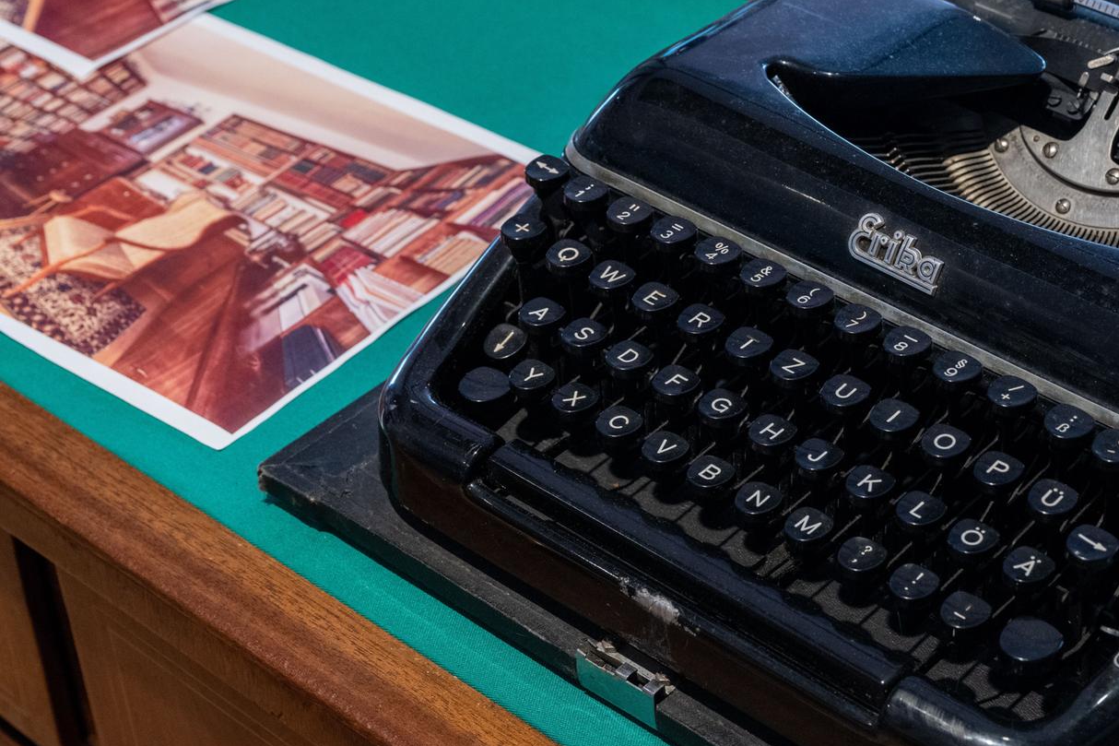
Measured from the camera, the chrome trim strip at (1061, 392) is 0.844 m away.
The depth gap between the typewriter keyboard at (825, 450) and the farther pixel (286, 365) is 0.152 m.
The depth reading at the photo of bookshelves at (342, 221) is 1.072 m.
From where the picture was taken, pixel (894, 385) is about 0.869 m away.
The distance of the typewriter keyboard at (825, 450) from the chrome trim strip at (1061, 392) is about 0.075 m.
